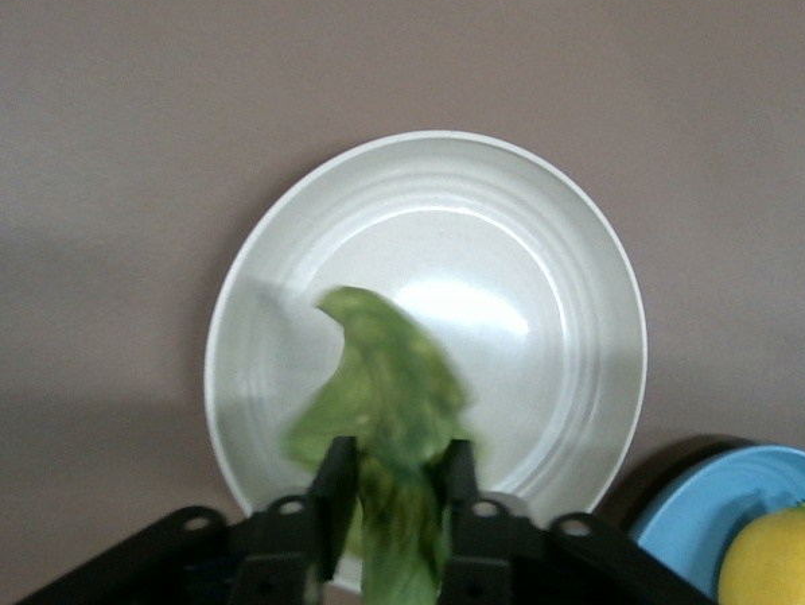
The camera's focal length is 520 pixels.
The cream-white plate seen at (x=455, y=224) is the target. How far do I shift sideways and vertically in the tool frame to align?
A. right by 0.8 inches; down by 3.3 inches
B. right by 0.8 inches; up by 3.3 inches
B.
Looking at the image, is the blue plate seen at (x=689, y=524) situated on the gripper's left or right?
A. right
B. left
A.
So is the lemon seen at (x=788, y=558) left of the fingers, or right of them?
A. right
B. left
A.
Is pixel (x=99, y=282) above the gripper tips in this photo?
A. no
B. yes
B.
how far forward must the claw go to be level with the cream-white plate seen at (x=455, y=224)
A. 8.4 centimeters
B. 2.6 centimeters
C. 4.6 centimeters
A.
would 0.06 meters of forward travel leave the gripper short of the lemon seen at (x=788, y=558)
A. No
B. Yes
B.
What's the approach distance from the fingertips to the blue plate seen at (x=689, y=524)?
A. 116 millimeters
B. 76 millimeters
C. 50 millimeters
A.
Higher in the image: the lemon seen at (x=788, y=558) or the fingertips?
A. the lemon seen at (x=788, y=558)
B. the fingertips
B.
